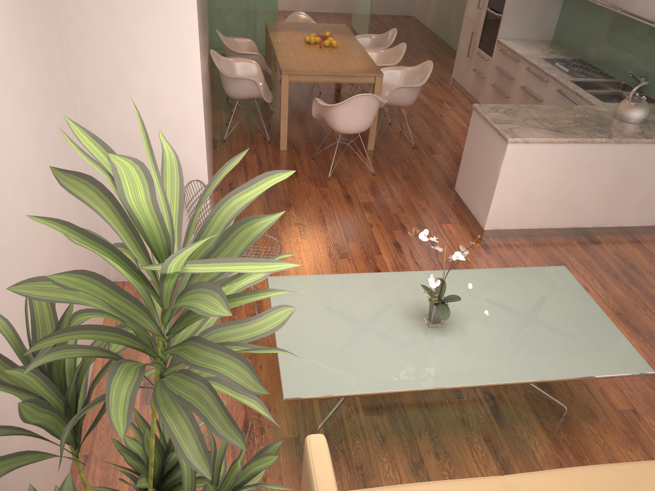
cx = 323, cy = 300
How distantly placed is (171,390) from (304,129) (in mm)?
5699

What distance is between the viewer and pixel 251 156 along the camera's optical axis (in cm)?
583

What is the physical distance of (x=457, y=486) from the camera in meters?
2.38

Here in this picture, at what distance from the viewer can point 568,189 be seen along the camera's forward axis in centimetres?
465

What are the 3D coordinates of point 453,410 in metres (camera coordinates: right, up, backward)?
(0.75, -0.64, -3.28)

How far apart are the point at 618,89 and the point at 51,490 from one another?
609 centimetres

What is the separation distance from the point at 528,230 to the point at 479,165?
70 centimetres

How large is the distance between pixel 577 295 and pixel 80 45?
3112 millimetres

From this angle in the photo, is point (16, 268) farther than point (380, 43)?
No

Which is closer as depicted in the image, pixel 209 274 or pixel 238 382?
pixel 238 382

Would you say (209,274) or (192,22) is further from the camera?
(192,22)

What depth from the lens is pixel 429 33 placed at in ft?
35.0

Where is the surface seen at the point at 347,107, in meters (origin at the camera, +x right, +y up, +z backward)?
(0.22, 1.74, -5.10)

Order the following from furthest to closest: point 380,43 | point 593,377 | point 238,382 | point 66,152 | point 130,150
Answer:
point 380,43, point 130,150, point 66,152, point 593,377, point 238,382

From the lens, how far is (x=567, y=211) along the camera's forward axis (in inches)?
189

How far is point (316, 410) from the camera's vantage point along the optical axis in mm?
3205

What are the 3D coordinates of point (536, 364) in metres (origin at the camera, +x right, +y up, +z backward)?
(1.06, -0.32, -2.81)

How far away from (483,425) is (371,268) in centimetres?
160

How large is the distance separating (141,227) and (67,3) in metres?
2.47

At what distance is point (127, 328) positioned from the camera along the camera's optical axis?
1.46 m

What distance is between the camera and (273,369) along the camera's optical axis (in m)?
3.44

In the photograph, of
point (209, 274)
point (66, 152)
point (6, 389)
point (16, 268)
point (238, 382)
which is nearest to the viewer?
point (238, 382)

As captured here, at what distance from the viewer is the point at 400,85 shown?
247 inches
